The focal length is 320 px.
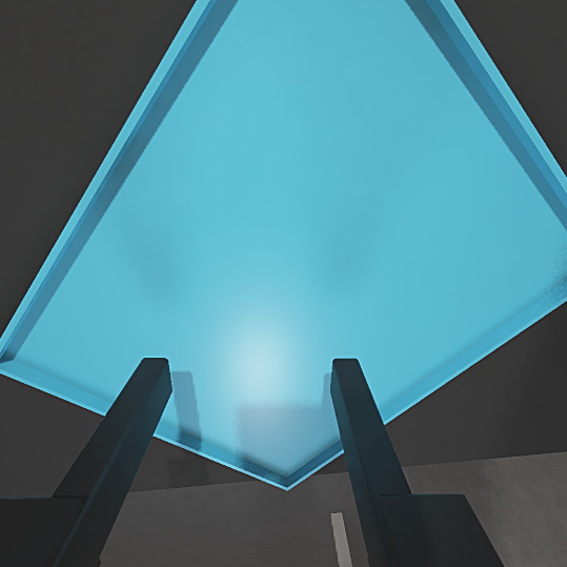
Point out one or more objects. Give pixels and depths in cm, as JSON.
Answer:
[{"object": "tray", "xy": [302, 225], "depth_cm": 14.0}]

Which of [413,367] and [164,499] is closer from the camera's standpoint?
[413,367]

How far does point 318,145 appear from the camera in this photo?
124 millimetres

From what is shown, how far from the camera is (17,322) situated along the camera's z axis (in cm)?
14.7

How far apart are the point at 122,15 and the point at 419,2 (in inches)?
3.78

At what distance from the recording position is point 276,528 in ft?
5.753

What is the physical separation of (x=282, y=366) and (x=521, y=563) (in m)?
1.244

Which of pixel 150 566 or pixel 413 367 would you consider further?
pixel 150 566

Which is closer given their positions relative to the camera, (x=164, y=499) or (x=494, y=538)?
(x=494, y=538)

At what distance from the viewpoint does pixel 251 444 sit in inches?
8.48

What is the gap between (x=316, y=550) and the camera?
1922 mm

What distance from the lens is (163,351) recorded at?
17.1cm

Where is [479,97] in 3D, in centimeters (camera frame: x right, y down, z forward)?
(7.3, -6.9, 11.8)

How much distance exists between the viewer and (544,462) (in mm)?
1147

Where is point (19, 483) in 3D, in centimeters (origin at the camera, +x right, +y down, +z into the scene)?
(-18.5, 14.0, 22.7)

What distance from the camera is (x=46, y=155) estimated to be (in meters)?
0.122

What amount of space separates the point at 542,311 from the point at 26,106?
0.242m

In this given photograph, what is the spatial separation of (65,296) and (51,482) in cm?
16.8
